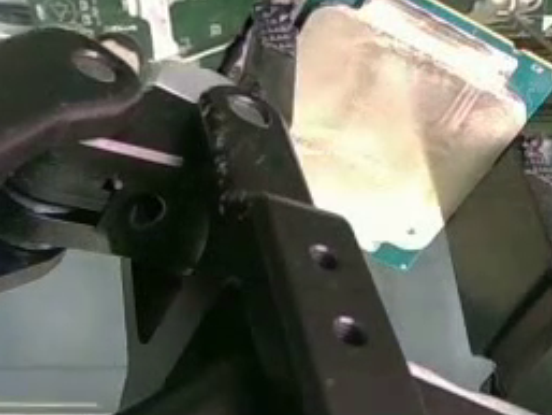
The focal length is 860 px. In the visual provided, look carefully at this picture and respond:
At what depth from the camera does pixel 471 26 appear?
0.137 m

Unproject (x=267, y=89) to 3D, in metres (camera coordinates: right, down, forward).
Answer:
(-0.001, -0.018, 0.130)

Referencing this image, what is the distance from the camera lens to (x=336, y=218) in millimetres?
95

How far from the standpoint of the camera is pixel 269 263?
0.275 ft

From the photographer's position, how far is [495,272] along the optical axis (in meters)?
0.136

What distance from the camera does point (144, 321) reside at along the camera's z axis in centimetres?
10.8

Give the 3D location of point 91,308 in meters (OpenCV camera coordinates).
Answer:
(-0.060, 0.033, 0.286)

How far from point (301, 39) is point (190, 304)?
0.055m

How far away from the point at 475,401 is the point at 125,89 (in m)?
0.054

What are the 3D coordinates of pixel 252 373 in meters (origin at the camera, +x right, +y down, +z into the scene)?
(-0.002, 0.015, 0.079)

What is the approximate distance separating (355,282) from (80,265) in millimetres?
236

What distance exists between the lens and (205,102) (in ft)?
0.376

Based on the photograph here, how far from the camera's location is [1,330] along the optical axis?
0.278m

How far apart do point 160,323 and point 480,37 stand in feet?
0.233

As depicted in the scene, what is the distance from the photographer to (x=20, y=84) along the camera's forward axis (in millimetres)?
94

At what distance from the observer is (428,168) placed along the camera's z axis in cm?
15.0
